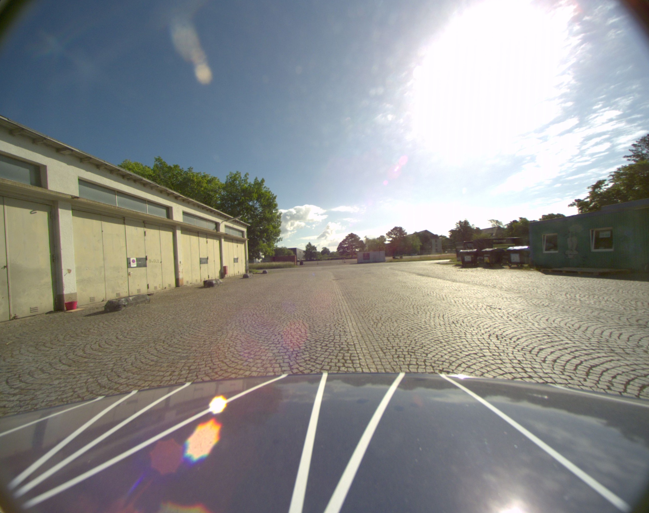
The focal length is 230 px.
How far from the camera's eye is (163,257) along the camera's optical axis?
12.7 meters

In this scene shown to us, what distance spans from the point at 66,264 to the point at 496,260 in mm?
24290

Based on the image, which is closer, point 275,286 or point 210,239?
point 275,286

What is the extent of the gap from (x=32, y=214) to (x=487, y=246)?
89.1ft

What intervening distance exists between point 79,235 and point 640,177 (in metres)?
47.4

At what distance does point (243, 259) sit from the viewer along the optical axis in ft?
80.7

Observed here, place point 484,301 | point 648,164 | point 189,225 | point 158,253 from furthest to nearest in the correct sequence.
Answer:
point 648,164
point 189,225
point 158,253
point 484,301

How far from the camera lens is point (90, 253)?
346 inches

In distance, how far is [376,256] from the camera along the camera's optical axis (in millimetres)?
51513

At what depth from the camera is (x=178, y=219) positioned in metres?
13.9

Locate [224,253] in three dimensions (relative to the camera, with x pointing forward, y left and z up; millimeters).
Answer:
(19877, 8864, 483)

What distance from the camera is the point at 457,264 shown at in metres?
24.3

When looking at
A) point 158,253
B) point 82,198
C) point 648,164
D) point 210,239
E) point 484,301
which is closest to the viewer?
point 484,301

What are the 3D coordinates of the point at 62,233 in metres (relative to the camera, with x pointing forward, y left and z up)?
(7.75, 8.97, 0.86)

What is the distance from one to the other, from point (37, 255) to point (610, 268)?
2318 centimetres

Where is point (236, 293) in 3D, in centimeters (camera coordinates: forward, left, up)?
(1140, 447, -170)

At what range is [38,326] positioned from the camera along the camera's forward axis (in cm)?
640

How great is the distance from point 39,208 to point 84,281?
275cm

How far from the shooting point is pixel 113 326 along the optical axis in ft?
20.0

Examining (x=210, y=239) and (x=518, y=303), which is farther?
(x=210, y=239)

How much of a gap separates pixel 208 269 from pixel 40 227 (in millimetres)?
10268

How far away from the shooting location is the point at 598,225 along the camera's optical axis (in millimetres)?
11419

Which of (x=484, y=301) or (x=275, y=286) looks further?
(x=275, y=286)
